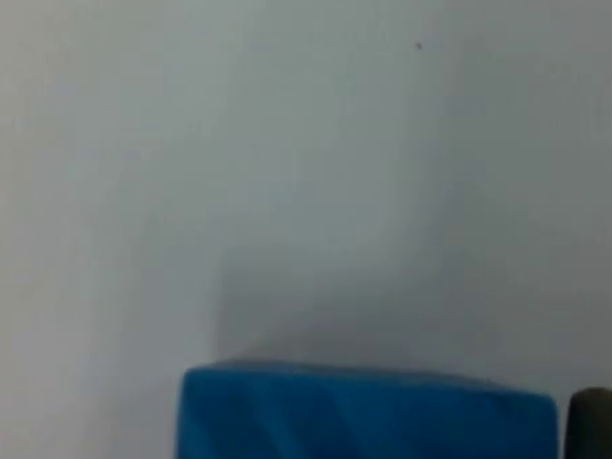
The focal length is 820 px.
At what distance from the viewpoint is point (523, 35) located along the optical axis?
0.169 meters

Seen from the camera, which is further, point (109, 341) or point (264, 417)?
point (109, 341)

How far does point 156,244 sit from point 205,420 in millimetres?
62

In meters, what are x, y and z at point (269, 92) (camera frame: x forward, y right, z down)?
(0.169, -0.007, -0.028)

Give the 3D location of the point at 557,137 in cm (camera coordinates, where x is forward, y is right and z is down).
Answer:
(16.6, 5.1, -1.9)

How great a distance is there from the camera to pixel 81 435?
0.160 meters

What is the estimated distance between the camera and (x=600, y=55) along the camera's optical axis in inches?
6.63

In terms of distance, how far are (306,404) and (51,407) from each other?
0.072 meters

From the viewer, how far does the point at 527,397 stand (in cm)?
10.9

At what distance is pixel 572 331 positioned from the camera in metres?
0.161

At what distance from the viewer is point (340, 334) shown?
0.530 ft

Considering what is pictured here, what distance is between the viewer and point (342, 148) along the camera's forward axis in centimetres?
16.7

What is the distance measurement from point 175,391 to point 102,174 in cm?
4.6

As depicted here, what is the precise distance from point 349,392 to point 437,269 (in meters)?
0.058

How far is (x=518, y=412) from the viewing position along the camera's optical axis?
10.9cm

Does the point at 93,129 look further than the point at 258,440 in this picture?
Yes

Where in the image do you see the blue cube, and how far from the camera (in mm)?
(361,447), 109 mm
